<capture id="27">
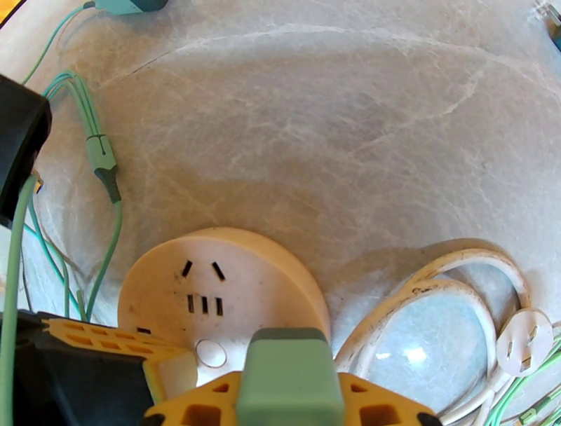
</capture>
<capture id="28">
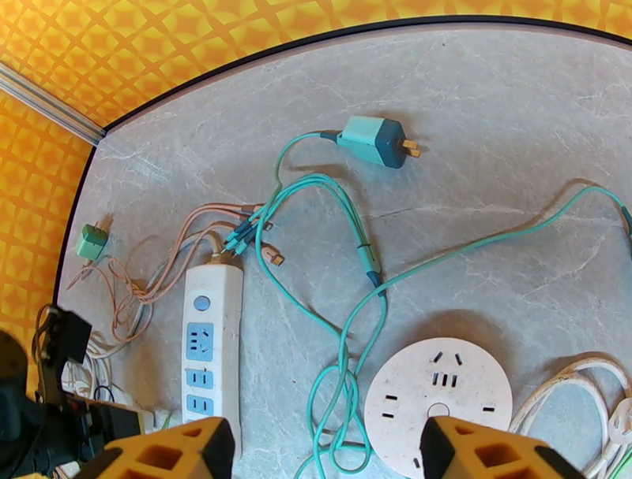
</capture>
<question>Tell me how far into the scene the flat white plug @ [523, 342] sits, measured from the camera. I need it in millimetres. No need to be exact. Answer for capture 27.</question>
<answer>113 mm.</answer>
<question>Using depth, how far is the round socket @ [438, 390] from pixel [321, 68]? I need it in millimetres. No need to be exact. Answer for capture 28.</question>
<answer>348 mm.</answer>
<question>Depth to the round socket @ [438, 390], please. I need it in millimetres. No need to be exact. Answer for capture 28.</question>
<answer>190 mm.</answer>
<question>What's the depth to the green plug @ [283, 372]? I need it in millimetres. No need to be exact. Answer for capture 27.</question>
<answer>69 mm.</answer>
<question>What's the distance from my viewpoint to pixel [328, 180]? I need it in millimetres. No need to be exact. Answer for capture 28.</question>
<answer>281 mm.</answer>
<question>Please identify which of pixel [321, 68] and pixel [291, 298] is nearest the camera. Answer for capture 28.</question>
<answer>Pixel [291, 298].</answer>
